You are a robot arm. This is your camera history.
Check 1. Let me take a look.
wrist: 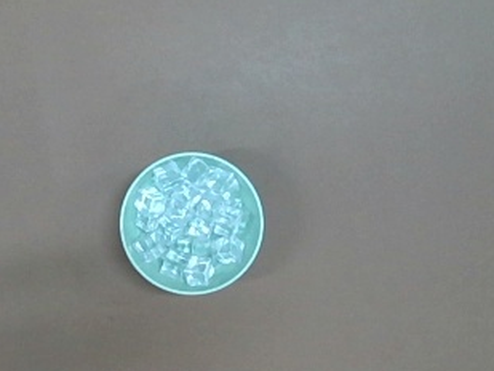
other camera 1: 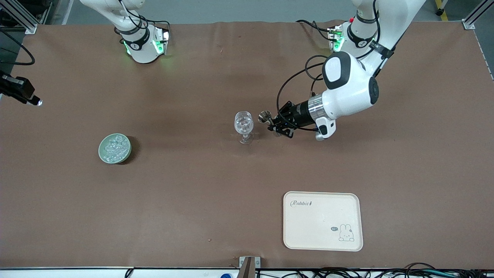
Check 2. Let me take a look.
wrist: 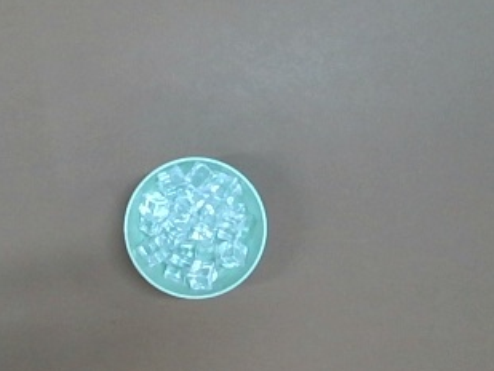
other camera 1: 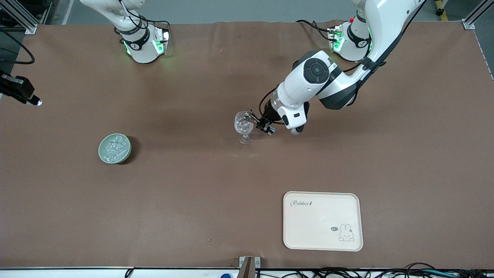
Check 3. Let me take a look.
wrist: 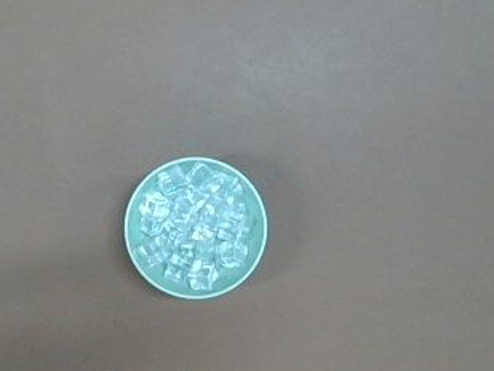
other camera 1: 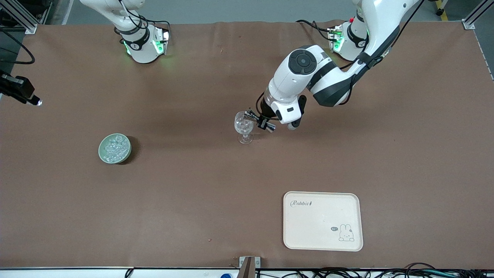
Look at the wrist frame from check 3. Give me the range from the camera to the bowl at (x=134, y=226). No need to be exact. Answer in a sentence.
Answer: Its depth is about 60 cm.
